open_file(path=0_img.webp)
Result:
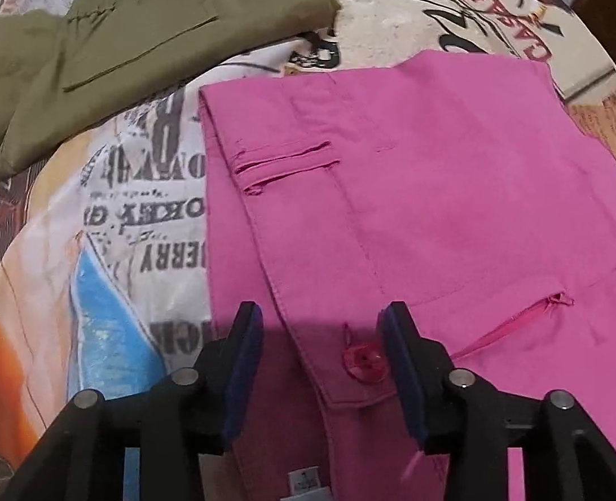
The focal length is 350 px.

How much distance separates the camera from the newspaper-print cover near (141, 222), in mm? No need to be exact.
Approx. 148 millimeters.
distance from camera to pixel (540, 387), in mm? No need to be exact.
Approx. 123 millimeters.
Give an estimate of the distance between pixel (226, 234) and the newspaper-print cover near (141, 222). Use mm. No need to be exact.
Approx. 46 millimeters.
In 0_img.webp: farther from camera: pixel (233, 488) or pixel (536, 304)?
Pixel (536, 304).
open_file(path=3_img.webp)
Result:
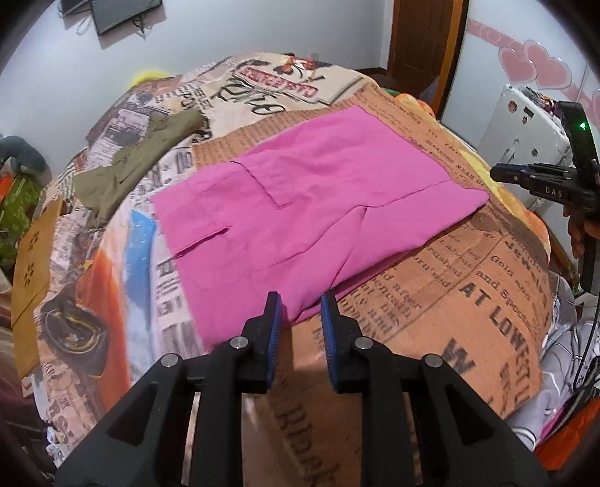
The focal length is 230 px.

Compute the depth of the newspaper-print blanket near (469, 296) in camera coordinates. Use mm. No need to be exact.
Approx. 118 millimeters.
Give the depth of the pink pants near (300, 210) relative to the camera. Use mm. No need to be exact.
Approx. 198 millimeters.
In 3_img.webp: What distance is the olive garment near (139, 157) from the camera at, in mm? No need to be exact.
Approx. 336 millimeters.
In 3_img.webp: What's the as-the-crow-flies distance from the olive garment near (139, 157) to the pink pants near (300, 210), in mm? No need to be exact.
Approx. 359 millimeters.
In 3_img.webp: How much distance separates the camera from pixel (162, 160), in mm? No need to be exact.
Approx. 309 millimeters.
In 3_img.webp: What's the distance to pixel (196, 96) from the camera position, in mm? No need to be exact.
Approx. 483 millimeters.
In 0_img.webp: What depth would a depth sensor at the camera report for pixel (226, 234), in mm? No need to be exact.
Approx. 137 millimeters.
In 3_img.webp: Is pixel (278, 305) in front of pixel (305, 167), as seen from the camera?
Yes.
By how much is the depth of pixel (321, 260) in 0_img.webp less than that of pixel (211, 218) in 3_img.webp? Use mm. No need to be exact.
52 millimeters.
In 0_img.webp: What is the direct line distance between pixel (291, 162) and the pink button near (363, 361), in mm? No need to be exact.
Approx. 90 millimeters.
